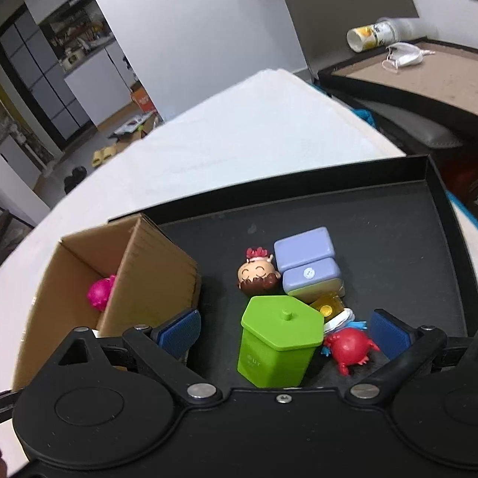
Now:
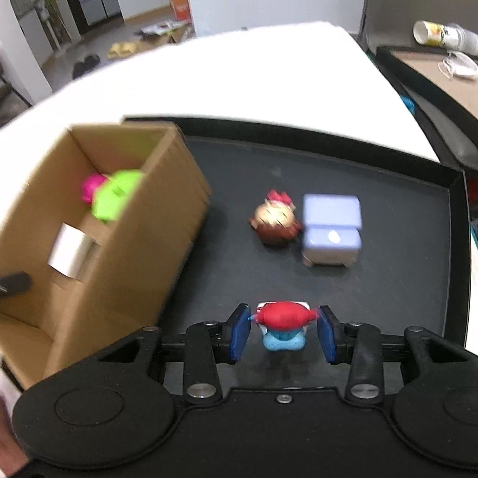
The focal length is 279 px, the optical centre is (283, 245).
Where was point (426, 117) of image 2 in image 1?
[386, 119]
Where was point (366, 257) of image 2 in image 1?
[358, 280]
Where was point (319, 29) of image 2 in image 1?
[263, 78]
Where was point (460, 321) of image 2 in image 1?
[476, 308]
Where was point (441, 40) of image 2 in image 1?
[376, 39]
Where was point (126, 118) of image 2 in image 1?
[109, 220]
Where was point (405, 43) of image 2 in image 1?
[344, 58]
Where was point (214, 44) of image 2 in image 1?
[174, 128]
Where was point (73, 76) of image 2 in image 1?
[66, 192]
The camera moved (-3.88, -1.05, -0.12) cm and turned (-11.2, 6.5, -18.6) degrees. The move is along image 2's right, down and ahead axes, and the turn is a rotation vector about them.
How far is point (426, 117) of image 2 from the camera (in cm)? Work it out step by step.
Same point in image 1: (386, 119)
Lens distortion: too large to triangulate
Depth ≈ 34.4 cm
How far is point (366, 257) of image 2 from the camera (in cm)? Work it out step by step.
Same point in image 1: (358, 280)
Lens distortion: small
Without the rotation = (358, 280) rotated by (11.2, -6.5, 18.6) degrees = (319, 242)
Parallax in x = 319 - 366 = -47 px
Pixels from centre = 319 - 283 = 36 px
Depth = (focal length * move right - pixels from centre * move ahead) / parallax = (279 * (-3.88) - 36 * (-0.12)) / (-47) = (-1082.52 - (-4.32)) / (-47) = -1078.2 / (-47) = 22.9 cm
